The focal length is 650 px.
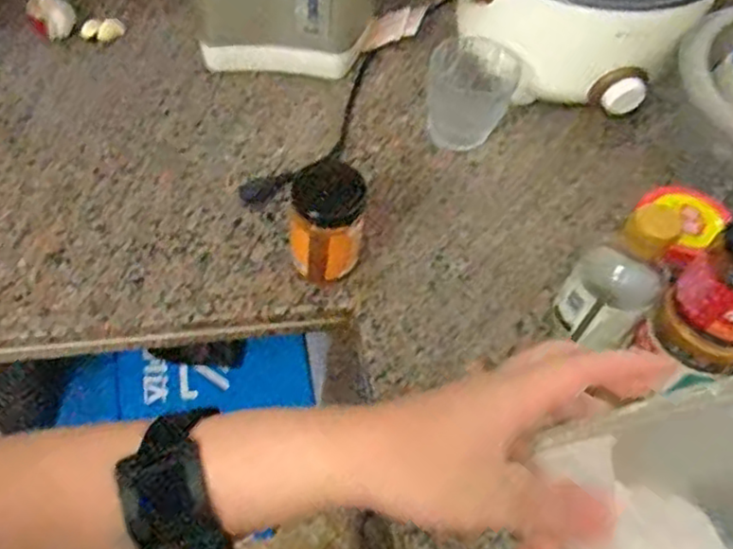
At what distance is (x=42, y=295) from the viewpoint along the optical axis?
53.8 cm

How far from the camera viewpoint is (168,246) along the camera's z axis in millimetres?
577

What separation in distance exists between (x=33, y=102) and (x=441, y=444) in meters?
0.596

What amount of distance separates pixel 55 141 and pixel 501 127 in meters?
0.461

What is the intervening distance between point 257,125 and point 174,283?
205 mm

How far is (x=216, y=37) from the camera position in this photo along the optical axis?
0.694m

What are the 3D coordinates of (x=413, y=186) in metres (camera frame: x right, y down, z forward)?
(0.043, -0.086, 0.646)

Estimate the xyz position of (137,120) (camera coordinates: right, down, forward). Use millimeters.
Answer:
(-242, -163, 656)

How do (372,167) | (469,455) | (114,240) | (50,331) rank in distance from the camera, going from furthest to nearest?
(372,167)
(114,240)
(50,331)
(469,455)

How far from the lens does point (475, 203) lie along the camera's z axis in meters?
0.639

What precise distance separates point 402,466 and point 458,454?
0.023 meters

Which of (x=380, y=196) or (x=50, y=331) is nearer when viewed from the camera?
(x=50, y=331)

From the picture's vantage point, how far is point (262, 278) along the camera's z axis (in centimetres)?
57.3

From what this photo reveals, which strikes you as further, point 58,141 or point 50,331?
point 58,141

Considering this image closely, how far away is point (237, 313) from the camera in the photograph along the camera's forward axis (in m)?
0.554

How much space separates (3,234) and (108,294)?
0.124 meters

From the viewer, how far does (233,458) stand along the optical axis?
0.898ft

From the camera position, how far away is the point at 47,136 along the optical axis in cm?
62.7

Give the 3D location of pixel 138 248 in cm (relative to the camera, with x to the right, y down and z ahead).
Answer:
(-20.9, -2.3, 57.6)

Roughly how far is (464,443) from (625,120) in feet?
1.708

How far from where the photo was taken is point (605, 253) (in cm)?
51.7

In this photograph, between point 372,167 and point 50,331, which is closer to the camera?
point 50,331

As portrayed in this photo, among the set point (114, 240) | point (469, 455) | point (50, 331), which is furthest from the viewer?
point (114, 240)
